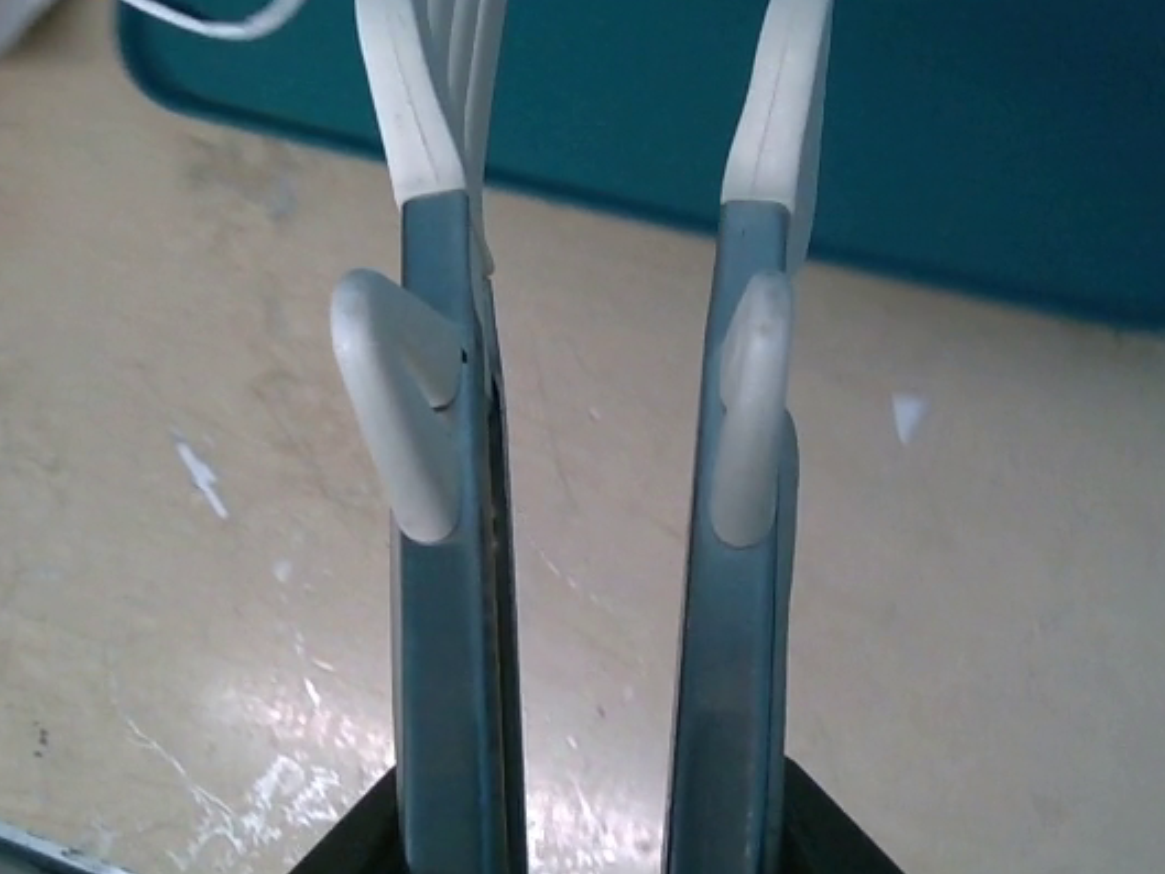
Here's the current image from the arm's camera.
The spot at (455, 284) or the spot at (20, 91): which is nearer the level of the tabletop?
The spot at (20, 91)

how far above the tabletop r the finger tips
18.7 centimeters

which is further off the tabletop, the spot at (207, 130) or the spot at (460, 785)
The spot at (460, 785)

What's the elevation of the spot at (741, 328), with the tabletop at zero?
20.0 centimeters

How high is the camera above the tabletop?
28.0 centimeters

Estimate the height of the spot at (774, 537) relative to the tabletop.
20.0 centimeters

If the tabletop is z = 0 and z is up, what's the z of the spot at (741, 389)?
20.1 centimeters

